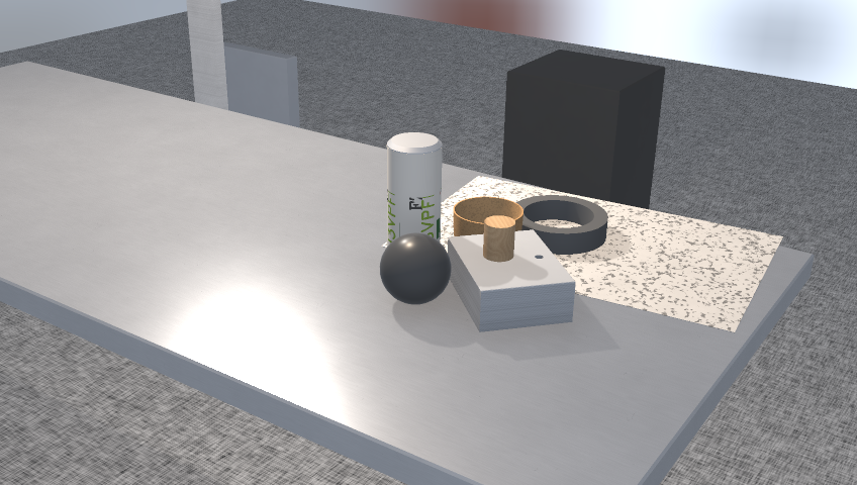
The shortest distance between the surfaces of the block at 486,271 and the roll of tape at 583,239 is 0.04 m.
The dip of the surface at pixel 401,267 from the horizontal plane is 64°.
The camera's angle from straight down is 65°.
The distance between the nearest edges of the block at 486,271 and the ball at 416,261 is 0.01 m.
